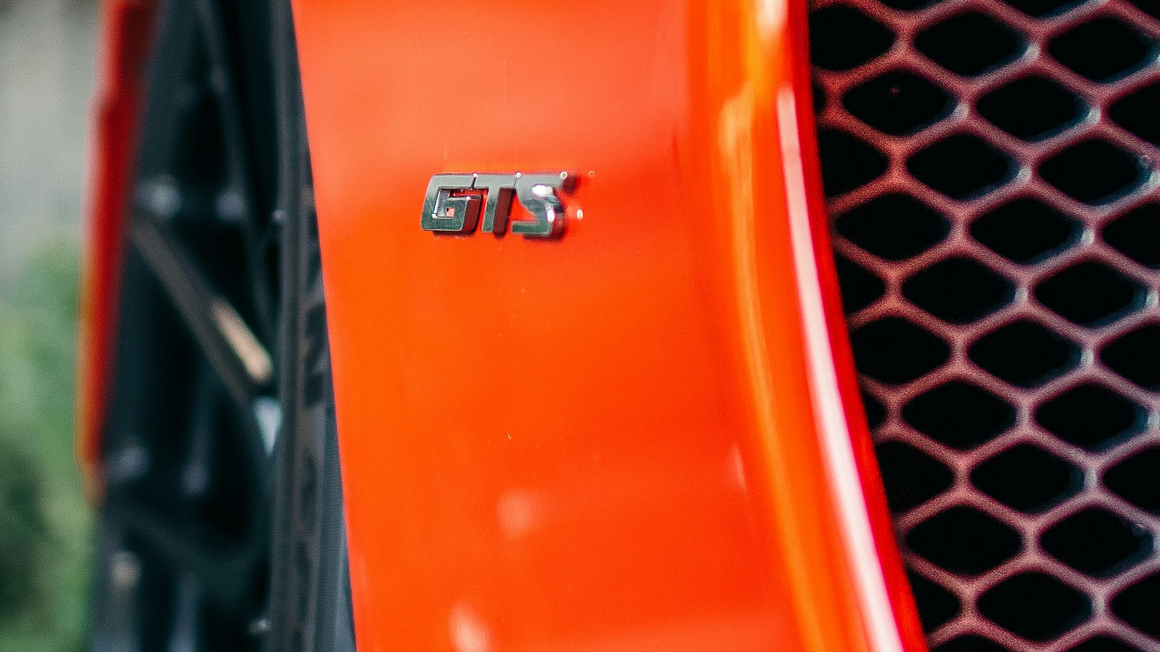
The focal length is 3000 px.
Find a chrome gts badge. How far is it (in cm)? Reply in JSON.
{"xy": [496, 203], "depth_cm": 93.4}
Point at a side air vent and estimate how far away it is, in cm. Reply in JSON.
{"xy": [1131, 126], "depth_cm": 91.8}
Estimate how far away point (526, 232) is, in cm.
91.8
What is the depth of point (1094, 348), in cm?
90.8
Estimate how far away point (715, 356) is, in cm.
85.1
